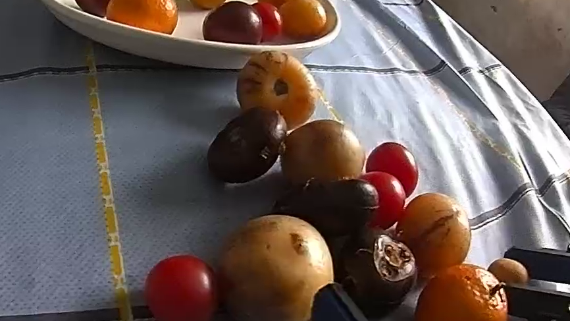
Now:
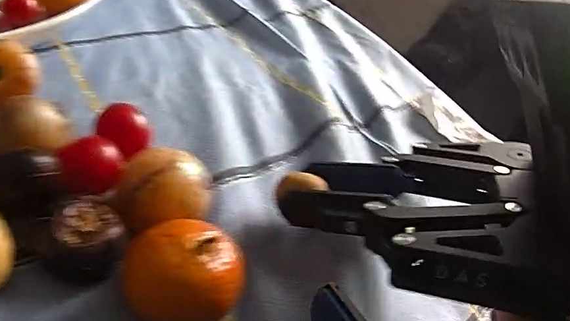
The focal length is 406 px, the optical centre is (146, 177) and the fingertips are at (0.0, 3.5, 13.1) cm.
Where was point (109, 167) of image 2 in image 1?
[400, 206]
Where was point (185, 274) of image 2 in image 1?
[488, 316]
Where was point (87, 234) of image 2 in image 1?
[394, 269]
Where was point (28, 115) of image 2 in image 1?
[345, 141]
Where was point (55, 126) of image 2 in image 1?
[361, 157]
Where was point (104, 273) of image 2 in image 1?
[393, 308]
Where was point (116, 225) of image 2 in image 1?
[410, 263]
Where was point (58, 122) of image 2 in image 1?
[362, 155]
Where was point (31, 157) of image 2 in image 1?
[363, 189]
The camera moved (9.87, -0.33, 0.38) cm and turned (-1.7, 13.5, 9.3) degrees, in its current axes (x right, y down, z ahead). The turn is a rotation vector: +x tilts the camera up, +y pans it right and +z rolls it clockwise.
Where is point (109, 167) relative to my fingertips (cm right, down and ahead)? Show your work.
Match in image 1: (400, 206)
Lens distortion: too large to triangulate
Estimated depth ≈ 19.1 cm
Right of the camera = (x - centre x) × depth / focal length = (109 - 146) × 19.1 / 406 = -1.7 cm
Down from the camera = (y - centre y) × depth / focal length = (167 - 177) × 19.1 / 406 = -0.5 cm
Offset = (right, down, depth) - fingertips = (-1.7, -0.5, 19.1) - (0.0, 3.5, 13.1) = (-1.7, -4.0, 6.0) cm
Between the fingers? no
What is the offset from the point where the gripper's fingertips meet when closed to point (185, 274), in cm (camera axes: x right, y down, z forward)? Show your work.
Match in image 1: (488, 316)
Lens distortion: too large to triangulate
Estimated depth ≈ 13.9 cm
Right of the camera = (x - centre x) × depth / focal length = (185 - 146) × 13.9 / 406 = 1.3 cm
Down from the camera = (y - centre y) × depth / focal length = (274 - 177) × 13.9 / 406 = 3.3 cm
Offset = (right, down, depth) - fingertips = (1.3, 3.3, 13.9) - (0.0, 3.5, 13.1) = (1.3, -0.2, 0.8) cm
Between the fingers? maybe
